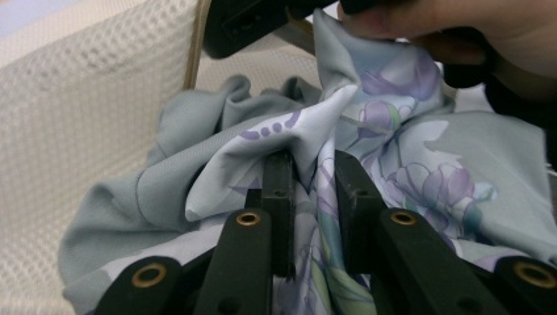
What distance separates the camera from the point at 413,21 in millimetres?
118

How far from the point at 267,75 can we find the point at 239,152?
176 millimetres

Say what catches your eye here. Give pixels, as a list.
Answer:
- crumpled grey-blue floral garment [422, 150]

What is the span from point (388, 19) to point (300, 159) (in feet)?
0.256

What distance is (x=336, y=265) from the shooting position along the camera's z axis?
7.4 cm

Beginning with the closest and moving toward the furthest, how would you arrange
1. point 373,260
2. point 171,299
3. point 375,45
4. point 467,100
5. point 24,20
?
1. point 171,299
2. point 373,260
3. point 375,45
4. point 467,100
5. point 24,20

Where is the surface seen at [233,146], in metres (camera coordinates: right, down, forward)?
(-0.014, -0.004, 0.088)

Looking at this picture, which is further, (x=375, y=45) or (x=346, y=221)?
(x=375, y=45)

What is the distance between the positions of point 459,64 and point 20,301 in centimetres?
25.7

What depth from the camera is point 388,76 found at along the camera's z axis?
0.133 meters

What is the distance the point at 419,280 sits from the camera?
0.053m

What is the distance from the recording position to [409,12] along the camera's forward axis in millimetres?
116

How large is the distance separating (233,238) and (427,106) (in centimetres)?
10.5

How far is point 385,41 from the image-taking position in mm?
130

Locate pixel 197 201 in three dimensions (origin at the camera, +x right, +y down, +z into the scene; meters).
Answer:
(-0.026, 0.014, 0.091)

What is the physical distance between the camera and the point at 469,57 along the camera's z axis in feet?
0.484

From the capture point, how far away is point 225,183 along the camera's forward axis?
3.67 inches

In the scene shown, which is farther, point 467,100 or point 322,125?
point 467,100
